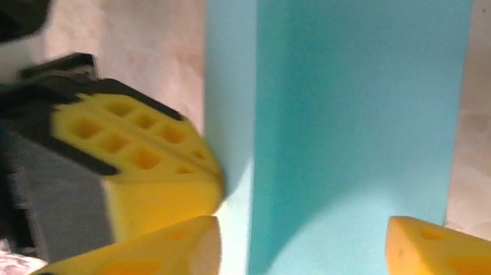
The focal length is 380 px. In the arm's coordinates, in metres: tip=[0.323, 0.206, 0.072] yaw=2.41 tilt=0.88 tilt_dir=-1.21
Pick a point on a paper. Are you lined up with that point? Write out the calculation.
Paper: pixel (359, 81)
Spot straight below the gripper: (428, 180)
Error right in the image ≈ -0.031 m
Error up in the image ≈ 0.035 m
Image right, in the arm's axes = (cos(yaw), sin(yaw)) = (cos(2.41), sin(2.41)) = (-0.744, 0.668)
Image up, in the arm's axes = (-sin(yaw), cos(yaw)) = (-0.668, -0.744)
Move = error right × image right + error up × image up = -0.031 × (-0.744, 0.668) + 0.035 × (-0.668, -0.744) = (0.000, -0.047) m
Goal = tip + move = (0.323, 0.206) + (0.000, -0.047) = (0.323, 0.159) m
Length of the move = √(0.000² + (-0.047)²) = 0.047 m
Lined up (within 0.02 m)? 0.047 ≥ 0.02, so no
